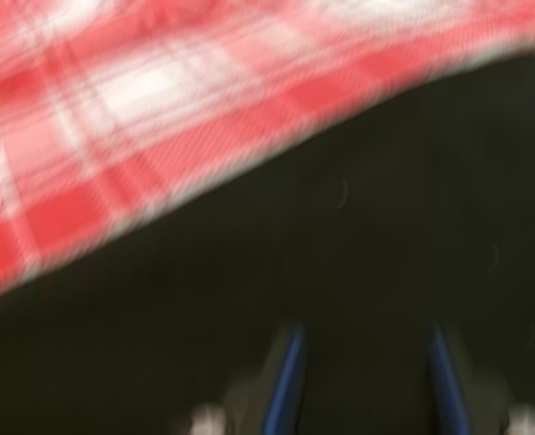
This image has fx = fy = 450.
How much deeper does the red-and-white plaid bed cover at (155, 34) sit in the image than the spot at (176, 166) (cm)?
Something like 7.6 cm.
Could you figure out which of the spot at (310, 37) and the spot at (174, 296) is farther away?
Farther: the spot at (310, 37)
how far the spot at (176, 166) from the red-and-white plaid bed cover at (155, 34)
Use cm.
The distance is about 12.4 cm.
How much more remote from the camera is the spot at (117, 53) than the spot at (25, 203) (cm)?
7.5 cm farther.
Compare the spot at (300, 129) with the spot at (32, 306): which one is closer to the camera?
Closer: the spot at (32, 306)
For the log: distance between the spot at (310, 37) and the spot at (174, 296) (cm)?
Roughly 17.2 cm in a straight line.
